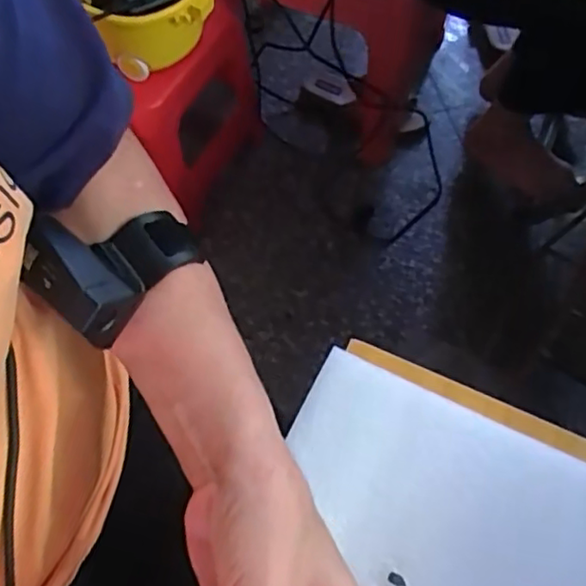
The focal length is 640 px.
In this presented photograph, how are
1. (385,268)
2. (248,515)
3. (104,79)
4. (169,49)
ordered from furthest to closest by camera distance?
(385,268) > (169,49) > (104,79) > (248,515)

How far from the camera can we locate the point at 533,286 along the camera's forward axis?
3.729ft

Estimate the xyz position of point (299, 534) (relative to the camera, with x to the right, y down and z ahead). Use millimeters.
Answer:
(3, 108, 286)

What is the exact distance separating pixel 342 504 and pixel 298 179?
98.3 cm

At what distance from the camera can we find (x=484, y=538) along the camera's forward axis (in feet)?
1.237

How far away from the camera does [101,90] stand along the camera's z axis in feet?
1.091

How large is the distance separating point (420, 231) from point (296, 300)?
29.7 centimetres

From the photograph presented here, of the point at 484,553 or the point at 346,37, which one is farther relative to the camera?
the point at 346,37

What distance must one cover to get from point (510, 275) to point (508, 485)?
830 millimetres

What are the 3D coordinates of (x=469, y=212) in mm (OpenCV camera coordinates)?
(352, -161, 1278)

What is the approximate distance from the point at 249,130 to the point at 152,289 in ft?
3.395

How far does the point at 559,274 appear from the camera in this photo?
1137mm

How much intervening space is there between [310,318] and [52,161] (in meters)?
0.787

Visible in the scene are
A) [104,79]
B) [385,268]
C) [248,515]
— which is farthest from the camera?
[385,268]

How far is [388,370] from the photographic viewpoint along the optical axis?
1.422ft

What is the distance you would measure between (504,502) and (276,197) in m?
0.941

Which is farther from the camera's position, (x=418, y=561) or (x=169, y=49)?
(x=169, y=49)

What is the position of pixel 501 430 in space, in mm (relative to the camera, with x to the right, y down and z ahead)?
(134, 88, 411)

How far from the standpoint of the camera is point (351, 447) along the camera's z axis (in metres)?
0.401

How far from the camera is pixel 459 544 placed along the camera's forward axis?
0.376m

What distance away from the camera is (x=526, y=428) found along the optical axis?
0.418 m

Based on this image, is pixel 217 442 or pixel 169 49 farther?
pixel 169 49

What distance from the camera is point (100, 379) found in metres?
0.416
